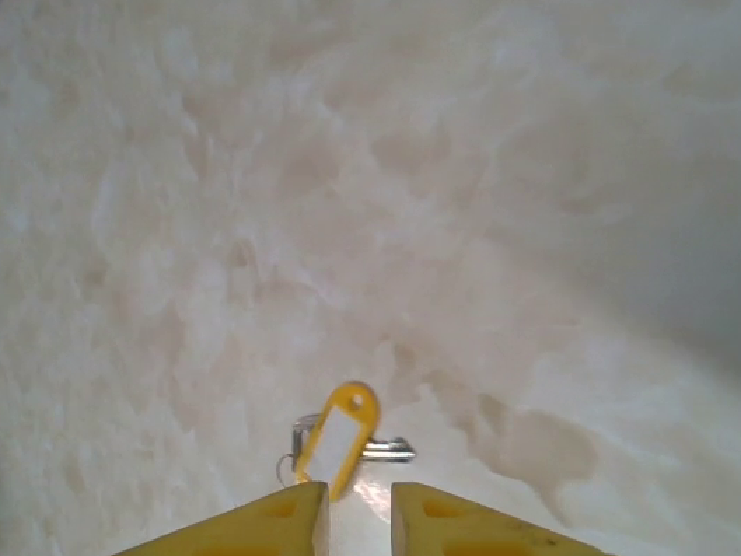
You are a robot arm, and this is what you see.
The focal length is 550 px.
The photo places the yellow-tagged key at 349,419 at a depth of 21 cm.
